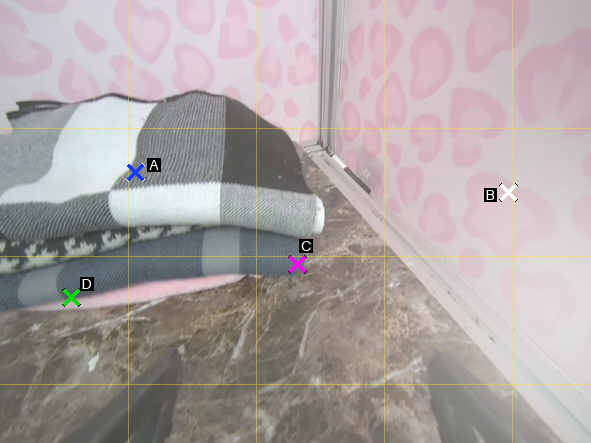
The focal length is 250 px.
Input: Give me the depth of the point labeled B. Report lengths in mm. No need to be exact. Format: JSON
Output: {"result_mm": 242}
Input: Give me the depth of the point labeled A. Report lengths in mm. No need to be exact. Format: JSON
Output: {"result_mm": 202}
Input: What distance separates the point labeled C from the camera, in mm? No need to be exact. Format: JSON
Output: {"result_mm": 227}
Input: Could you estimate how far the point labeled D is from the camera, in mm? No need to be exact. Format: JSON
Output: {"result_mm": 209}
